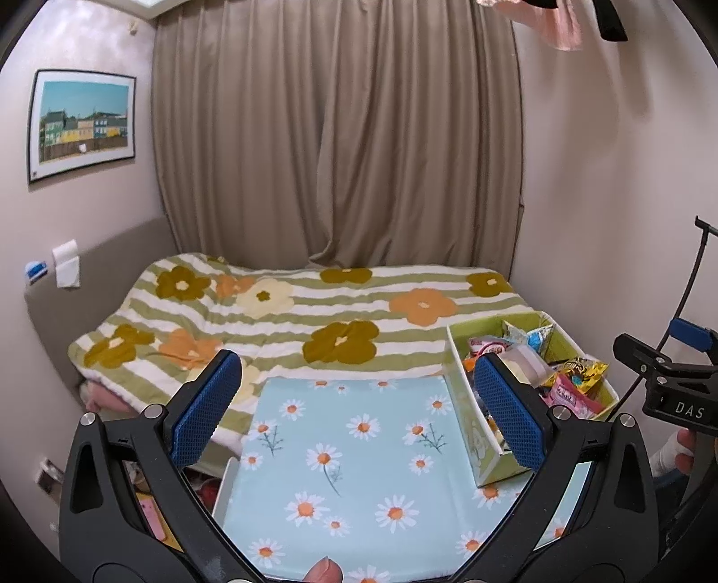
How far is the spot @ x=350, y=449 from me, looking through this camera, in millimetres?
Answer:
Approx. 414 mm
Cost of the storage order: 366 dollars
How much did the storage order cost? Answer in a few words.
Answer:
366 dollars
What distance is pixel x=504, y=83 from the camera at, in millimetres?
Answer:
Approx. 1156 mm
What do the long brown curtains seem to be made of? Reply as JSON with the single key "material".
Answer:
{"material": "fabric"}
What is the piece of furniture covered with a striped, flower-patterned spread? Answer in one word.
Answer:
Bed
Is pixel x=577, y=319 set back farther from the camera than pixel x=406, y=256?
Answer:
No
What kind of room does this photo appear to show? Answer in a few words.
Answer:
A bedroom
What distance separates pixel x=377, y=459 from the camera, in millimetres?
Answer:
Approx. 392 mm
